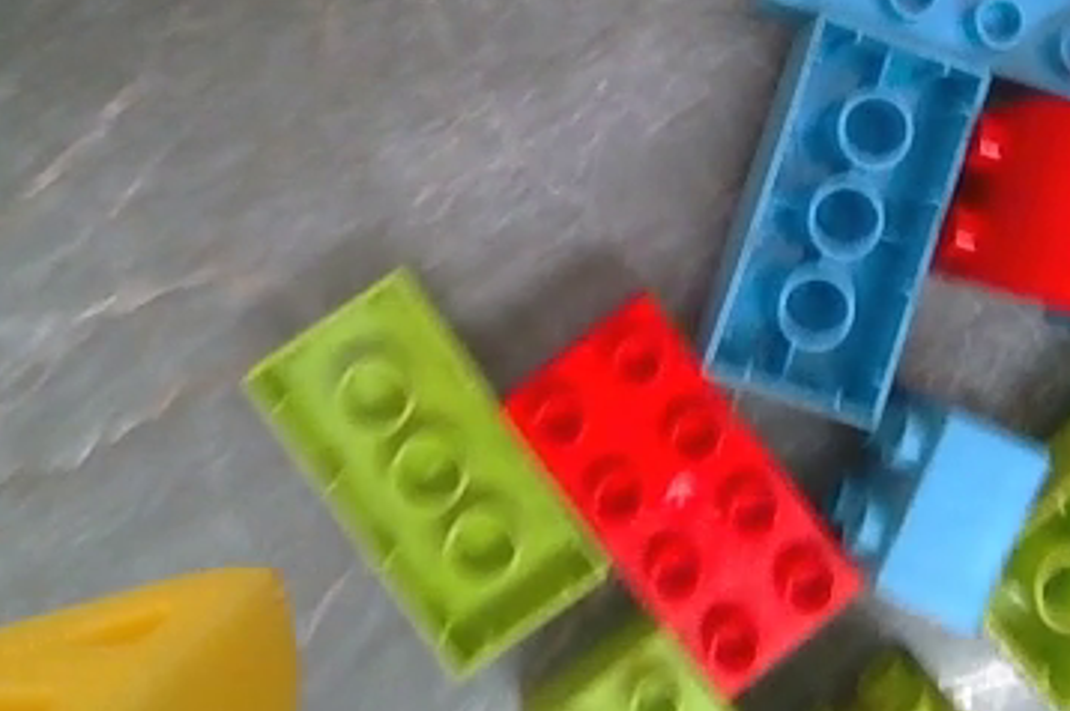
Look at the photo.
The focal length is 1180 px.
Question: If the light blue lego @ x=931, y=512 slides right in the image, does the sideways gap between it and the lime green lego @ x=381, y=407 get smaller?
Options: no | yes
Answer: no

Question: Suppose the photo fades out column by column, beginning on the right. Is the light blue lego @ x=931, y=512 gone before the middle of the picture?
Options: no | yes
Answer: yes

